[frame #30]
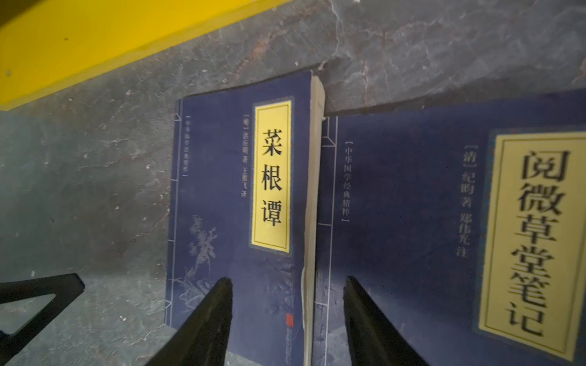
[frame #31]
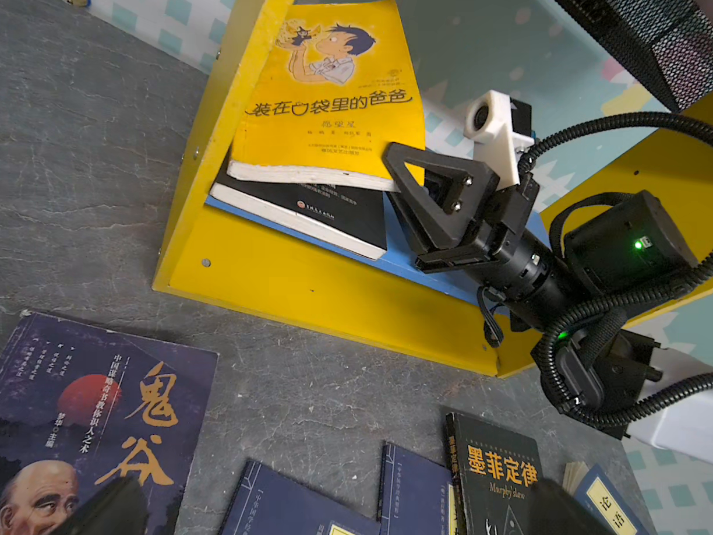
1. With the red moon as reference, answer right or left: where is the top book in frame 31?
right
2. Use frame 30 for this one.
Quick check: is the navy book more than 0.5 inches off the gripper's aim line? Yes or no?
yes
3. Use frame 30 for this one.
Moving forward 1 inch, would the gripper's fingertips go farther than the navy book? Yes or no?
no
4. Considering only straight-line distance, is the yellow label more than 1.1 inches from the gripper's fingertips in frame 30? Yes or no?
yes
